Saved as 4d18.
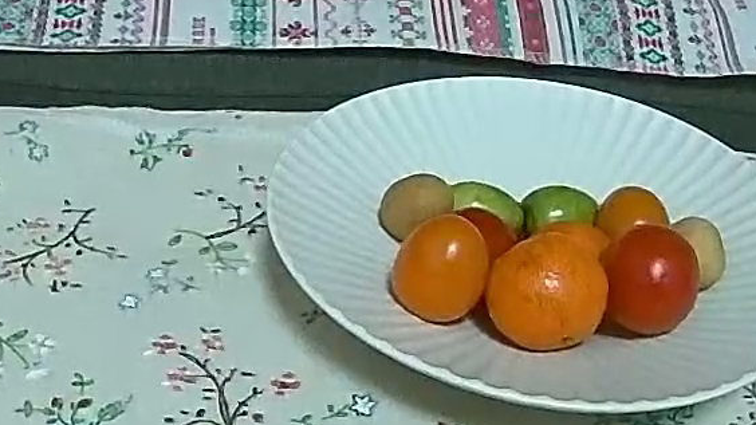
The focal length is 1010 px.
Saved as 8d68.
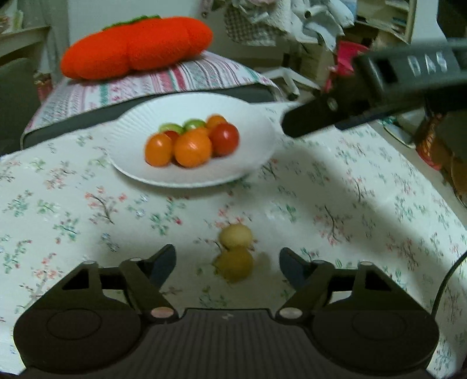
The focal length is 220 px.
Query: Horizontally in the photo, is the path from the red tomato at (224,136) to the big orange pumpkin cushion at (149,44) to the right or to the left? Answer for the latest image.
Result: left
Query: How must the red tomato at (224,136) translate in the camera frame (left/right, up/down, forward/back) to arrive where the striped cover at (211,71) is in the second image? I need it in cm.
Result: left: 3.0, up: 19.7 and forward: 16.2
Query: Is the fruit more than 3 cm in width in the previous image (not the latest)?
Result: yes
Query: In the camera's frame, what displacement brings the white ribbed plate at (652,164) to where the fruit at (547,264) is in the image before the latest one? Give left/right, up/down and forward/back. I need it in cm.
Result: left: 7.0, down: 5.0 and back: 9.2
